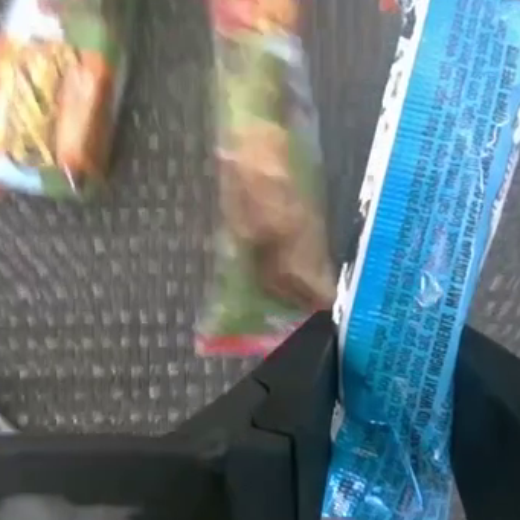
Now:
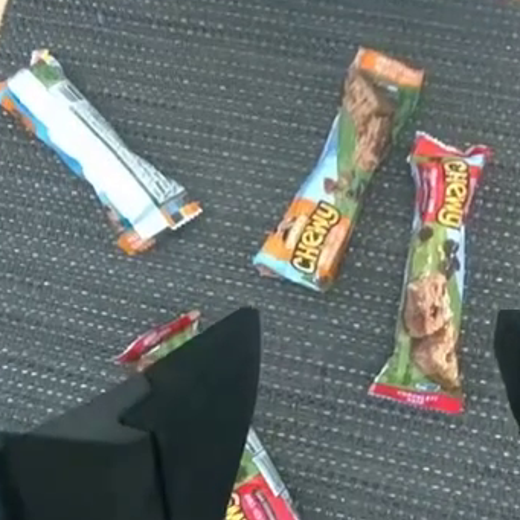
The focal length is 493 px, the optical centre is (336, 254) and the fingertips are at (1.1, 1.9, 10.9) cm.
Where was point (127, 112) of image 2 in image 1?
out of view
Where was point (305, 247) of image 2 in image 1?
[26, 123]
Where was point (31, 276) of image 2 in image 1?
out of view
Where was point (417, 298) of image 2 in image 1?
[239, 171]
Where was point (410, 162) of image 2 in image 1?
out of view
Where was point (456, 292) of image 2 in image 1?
[303, 149]
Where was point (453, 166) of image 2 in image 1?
out of view
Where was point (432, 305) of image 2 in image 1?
[267, 179]
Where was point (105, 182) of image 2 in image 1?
out of view
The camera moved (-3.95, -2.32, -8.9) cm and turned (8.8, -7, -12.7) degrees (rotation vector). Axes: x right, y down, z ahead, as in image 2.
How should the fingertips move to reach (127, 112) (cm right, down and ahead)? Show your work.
Same point in image 1: out of view, so can't triangulate
Depth by eye ~ 25.7 cm
Right of the camera = (x - centre x) * depth / focal length = (127 - 336) * 25.7 / 493 = -10.9 cm
Down from the camera = (y - centre y) * depth / focal length = (112 - 254) * 25.7 / 493 = -7.4 cm
Offset = (right, down, depth) - fingertips = (-10.9, -7.4, 25.7) - (1.1, 1.9, 10.9) = (-12.0, -9.3, 14.8) cm
Between the fingers? no
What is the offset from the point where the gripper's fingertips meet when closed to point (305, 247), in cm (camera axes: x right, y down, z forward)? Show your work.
Same point in image 1: (26, 123)
Lens distortion: small
With the camera's turn undone = (26, 123) rotated by (-8.8, 7, 12.7) degrees = (137, 154)
Parallax in x = 137 - 305 = -168 px
Pixels from centre = 137 - 336 = -199 px
Depth = (focal length * move right - pixels from centre * move ahead) / parallax = (493 * (-3.95) - (-199) * (-8.9)) / (-168) = (-1947.35 - 1771.1) / (-168) = -3718.45 / (-168) = 22.1 cm
Right of the camera = (x - centre x) * depth / focal length = (305 - 336) * 22.1 / 493 = -1.4 cm
Down from the camera = (y - centre y) * depth / focal length = (247 - 254) * 22.1 / 493 = -0.3 cm
Offset = (right, down, depth) - fingertips = (-1.4, -0.3, 22.1) - (1.1, 1.9, 10.9) = (-2.5, -2.2, 11.2) cm
Between the fingers? no
